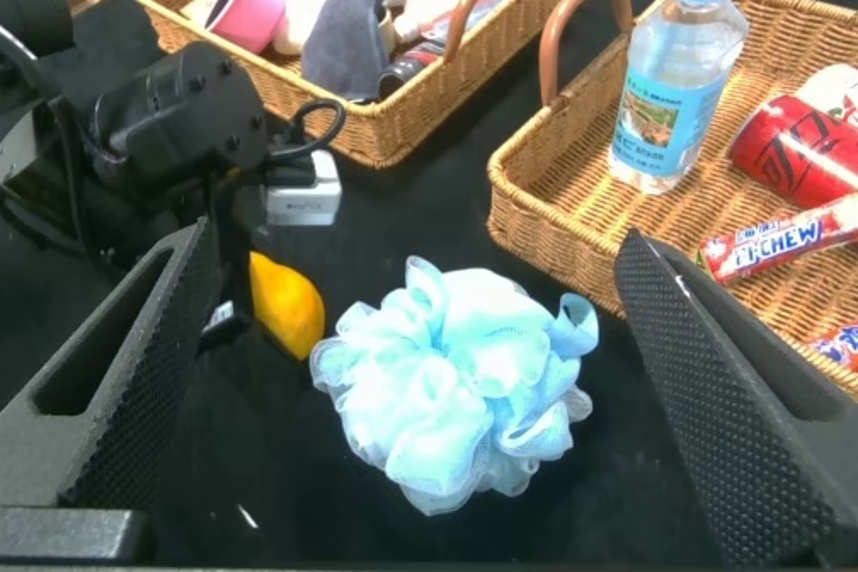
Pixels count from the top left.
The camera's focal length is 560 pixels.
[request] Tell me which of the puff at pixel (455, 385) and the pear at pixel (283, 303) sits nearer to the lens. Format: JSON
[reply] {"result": "puff"}
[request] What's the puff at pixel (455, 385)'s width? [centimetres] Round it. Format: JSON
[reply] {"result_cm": 13}
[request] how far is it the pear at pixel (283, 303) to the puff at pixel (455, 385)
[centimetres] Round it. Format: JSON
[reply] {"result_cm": 14}
